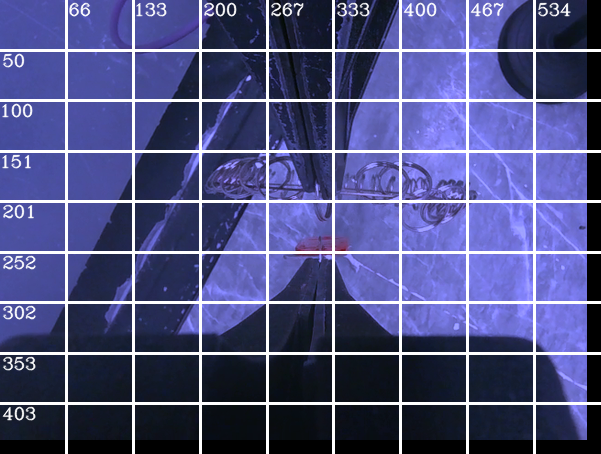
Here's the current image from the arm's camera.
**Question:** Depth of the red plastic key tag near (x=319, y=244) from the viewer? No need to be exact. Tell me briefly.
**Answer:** About 161 mm.

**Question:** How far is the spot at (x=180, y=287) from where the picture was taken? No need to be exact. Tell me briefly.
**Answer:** Roughly 436 mm.

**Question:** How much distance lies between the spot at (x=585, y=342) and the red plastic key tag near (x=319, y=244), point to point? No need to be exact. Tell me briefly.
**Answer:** Just about 397 mm.

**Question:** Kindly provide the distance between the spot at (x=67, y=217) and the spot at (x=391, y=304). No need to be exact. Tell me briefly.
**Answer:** Looks like 354 mm.

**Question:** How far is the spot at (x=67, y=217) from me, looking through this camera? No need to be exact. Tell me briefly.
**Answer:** 444 mm, roughly.

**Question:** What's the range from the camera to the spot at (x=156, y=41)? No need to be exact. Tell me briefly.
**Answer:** Depth: 423 mm.

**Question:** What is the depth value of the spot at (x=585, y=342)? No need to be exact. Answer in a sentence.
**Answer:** It's about 391 mm away.

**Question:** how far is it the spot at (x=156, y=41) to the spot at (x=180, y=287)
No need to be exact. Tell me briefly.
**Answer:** Roughly 256 mm in a straight line.

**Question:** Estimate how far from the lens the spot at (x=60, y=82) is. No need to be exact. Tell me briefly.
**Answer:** Roughly 438 mm.

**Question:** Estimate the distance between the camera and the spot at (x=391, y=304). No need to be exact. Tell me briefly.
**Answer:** Estimated at 413 mm.

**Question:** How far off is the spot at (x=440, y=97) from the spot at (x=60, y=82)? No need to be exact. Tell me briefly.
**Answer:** Estimated: 397 mm.

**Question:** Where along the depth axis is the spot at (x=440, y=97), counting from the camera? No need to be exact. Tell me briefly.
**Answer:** 398 mm.

